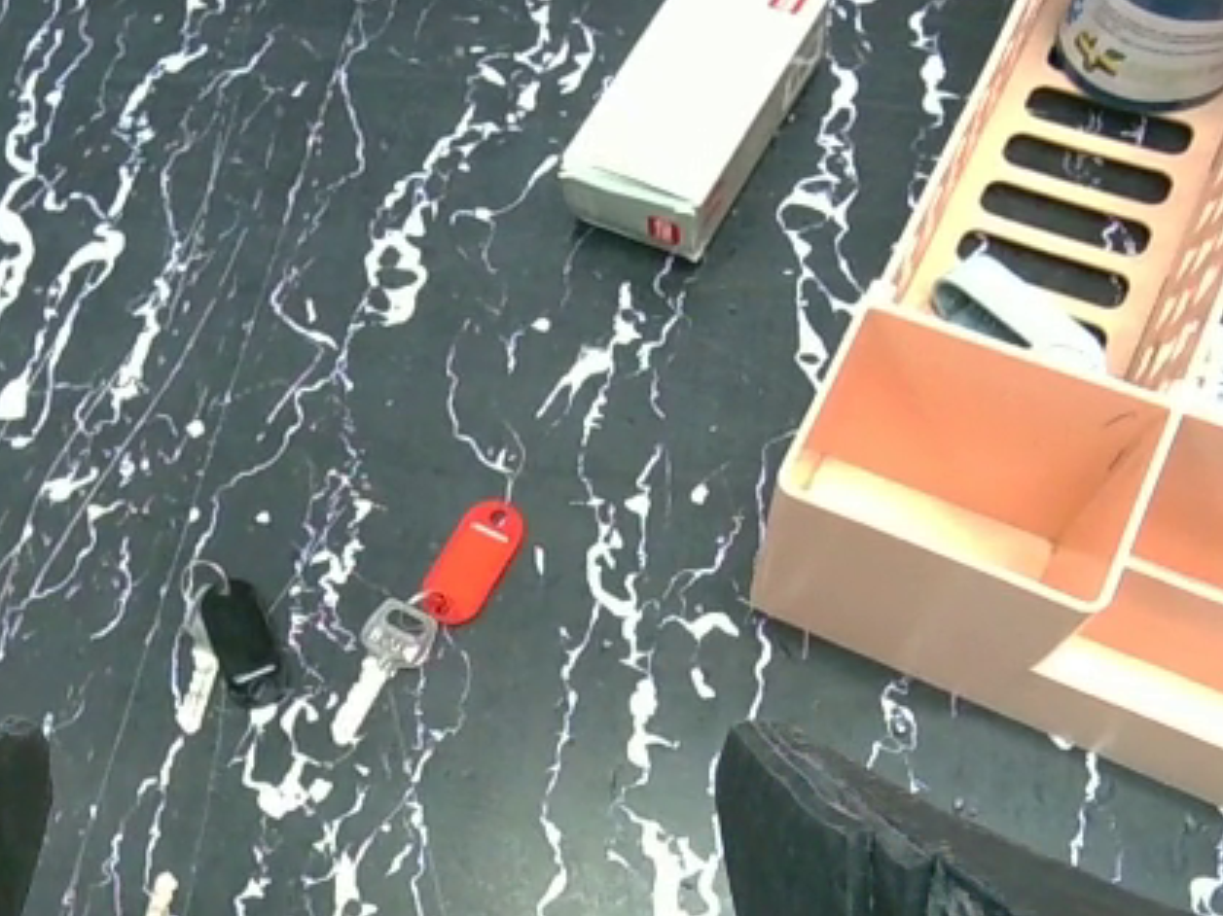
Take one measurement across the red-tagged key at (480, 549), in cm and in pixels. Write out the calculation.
Physical size ≈ 4.8 cm
Opposite edges: (436, 619), (508, 506)
Size in pixels = √((508 − 436)² + (619 − 506)²) = 134 px
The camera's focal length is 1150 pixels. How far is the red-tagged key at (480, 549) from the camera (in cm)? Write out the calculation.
Distance = focal length × physical size ÷ size in pixels = 1150 × 4.8 ÷ 134 = 41.2 cm
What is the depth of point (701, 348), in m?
0.415
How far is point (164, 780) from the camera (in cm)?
38.9
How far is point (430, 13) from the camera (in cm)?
49.2
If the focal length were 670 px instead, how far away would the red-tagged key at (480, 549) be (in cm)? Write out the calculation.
Distance = focal length × physical size ÷ size in pixels = 670 × 4.8 ÷ 134 = 24.0 cm
